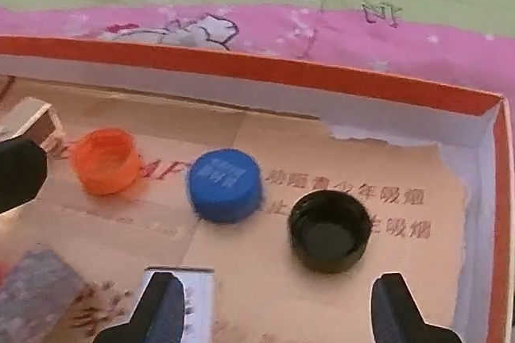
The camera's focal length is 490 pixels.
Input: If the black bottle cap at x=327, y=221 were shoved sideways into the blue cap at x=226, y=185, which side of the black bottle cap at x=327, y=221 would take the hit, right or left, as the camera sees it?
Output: left
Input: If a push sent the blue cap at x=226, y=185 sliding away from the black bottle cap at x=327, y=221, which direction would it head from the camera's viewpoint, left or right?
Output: left
